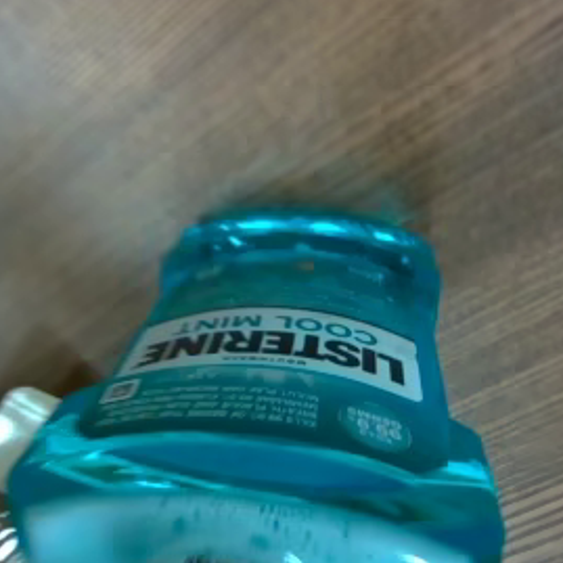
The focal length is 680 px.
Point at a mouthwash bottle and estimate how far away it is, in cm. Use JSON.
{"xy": [254, 503], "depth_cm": 10.4}
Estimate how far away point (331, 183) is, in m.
0.201
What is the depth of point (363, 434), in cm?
11.3
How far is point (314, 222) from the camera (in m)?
0.197
